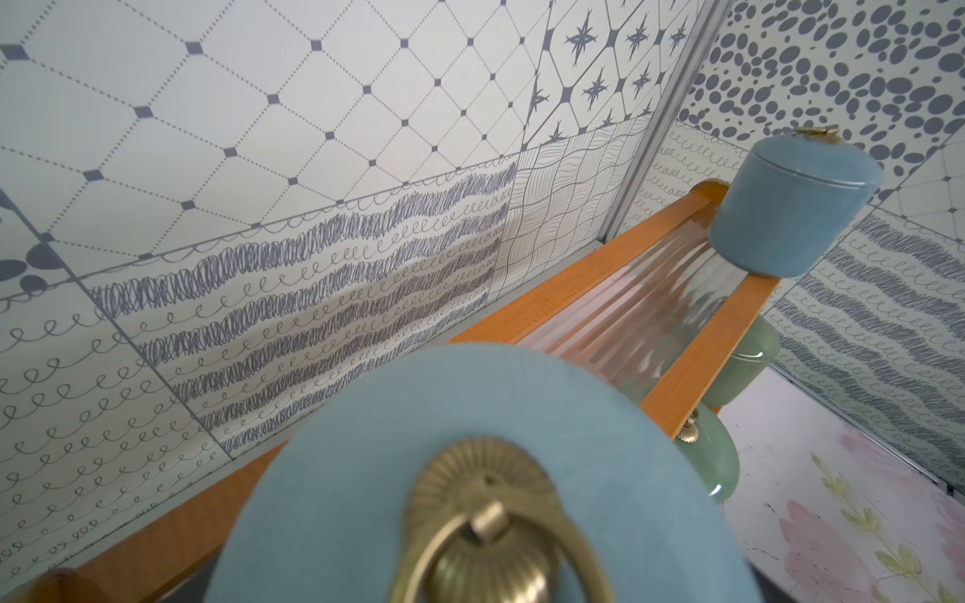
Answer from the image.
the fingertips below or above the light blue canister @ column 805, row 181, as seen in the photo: below
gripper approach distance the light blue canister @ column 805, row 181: 0.163 m
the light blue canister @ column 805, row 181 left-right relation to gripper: right
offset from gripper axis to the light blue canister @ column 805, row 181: right: 0.213 m / up: 0.050 m
